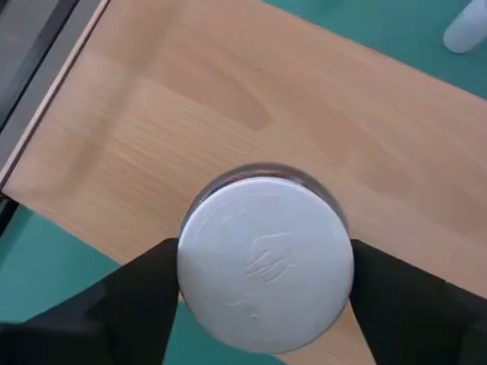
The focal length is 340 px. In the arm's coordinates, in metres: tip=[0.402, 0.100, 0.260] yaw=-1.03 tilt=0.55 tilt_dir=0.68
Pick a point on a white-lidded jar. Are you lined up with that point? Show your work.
White-lidded jar: pixel (266, 277)
Spot straight below the gripper: (263, 253)
Gap right in the image: about 0.000 m
Gap up in the image: about -0.007 m
Image right, in the arm's axes = (cos(yaw), sin(yaw)) = (cos(-1.03), sin(-1.03)) = (0.515, -0.857)
Image up, in the arm's axes = (-sin(yaw), cos(yaw)) = (0.857, 0.515)
Move = gap right * image right + gap up * image up = 0.000 * (0.515, -0.857) + (-0.007) * (0.857, 0.515) = (-0.006, -0.004) m
Target = tip + move = (0.402, 0.100) + (-0.006, -0.004) = (0.396, 0.096) m
Length of the move = sqrt((-0.006)^2 + (-0.004)^2) = 0.007 m
Lined up (within 0.02 m)? 0.007 < 0.02, so yes
